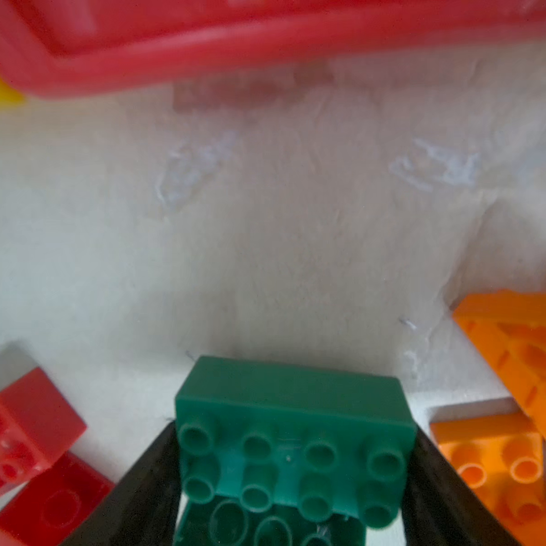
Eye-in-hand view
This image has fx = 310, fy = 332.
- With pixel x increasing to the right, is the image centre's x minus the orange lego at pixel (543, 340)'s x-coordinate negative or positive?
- negative
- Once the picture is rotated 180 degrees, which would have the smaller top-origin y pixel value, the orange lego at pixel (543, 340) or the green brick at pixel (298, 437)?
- the green brick
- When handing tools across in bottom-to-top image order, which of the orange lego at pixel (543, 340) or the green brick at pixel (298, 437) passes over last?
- the orange lego
